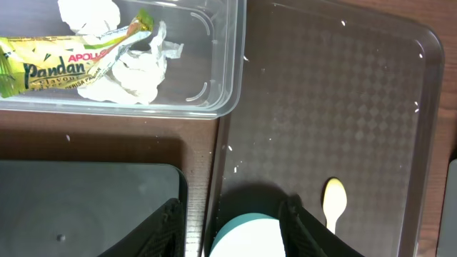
Must the jaws be moved left so they line up with the black tray at (x=332, y=118)? (Y/N) -> N
